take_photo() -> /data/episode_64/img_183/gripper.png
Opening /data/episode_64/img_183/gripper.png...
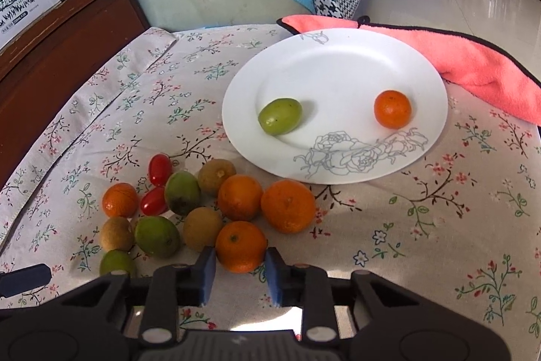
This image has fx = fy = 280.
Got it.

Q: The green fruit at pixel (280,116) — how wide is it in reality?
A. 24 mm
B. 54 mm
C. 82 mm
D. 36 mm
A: D. 36 mm
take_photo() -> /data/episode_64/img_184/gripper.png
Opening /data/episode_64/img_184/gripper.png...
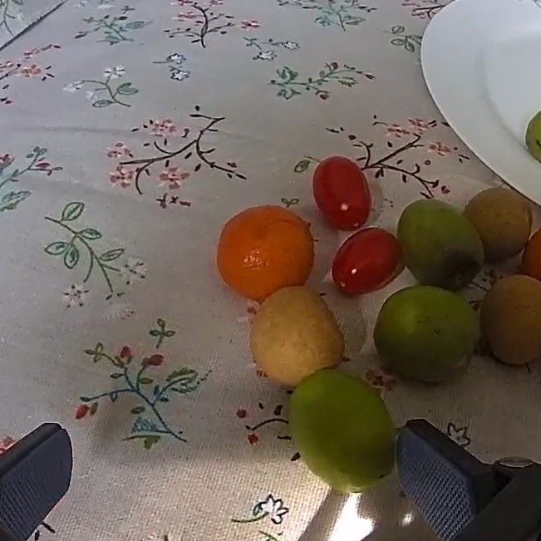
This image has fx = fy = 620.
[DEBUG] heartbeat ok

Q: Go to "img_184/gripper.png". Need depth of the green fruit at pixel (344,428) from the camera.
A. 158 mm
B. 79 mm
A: A. 158 mm
